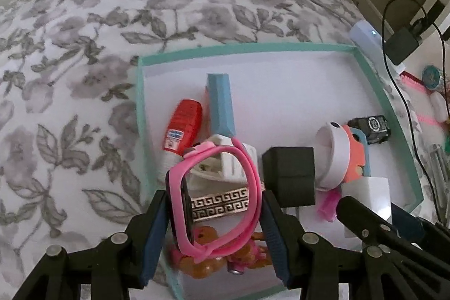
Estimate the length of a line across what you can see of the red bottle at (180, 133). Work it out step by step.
Real size ≈ 7.6 cm
Edges: (161, 181), (195, 100)
Size in the image = √((195 − 161)² + (181 − 100)²) = 88 px
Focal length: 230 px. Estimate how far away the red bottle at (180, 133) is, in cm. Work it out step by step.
Distance = focal length × real size ÷ size in the image = 230 × 7.6 ÷ 88 = 19.9 cm
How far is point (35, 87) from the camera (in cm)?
21.3
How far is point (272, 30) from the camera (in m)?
0.281
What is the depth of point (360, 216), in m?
0.113
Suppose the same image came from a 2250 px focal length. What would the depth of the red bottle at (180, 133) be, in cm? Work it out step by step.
Distance = focal length × real size ÷ size in the image = 2250 × 7.6 ÷ 88 = 194.3 cm
